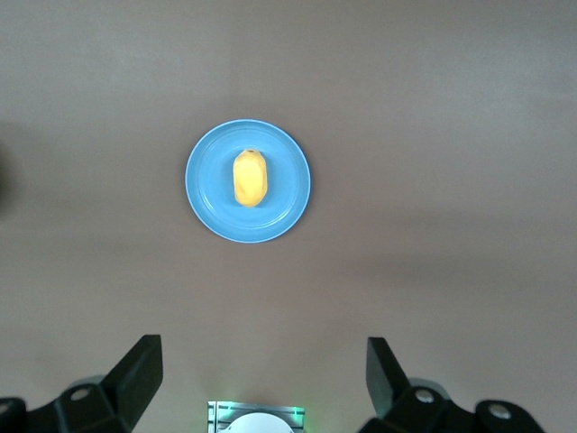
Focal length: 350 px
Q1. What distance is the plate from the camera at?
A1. Around 57 cm.

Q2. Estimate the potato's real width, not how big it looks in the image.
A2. Around 5 cm.

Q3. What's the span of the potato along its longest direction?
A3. Around 9 cm.

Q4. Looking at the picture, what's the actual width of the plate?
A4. Around 20 cm.

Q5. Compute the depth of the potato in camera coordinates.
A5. Around 52 cm.

